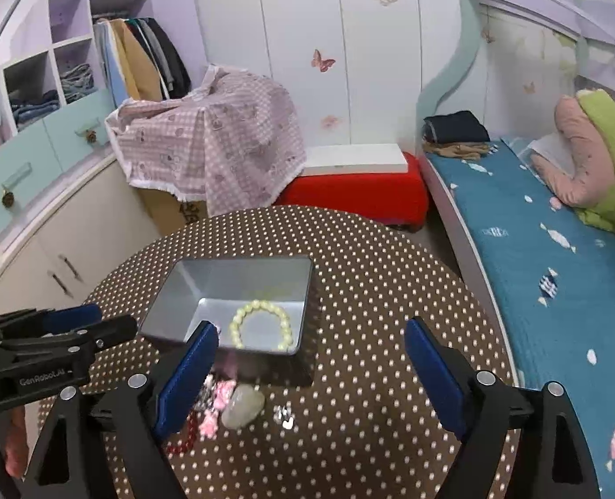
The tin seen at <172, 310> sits 247 mm from the camera.
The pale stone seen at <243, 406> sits 196 mm from the camera.
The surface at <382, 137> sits 1434 mm from the camera.
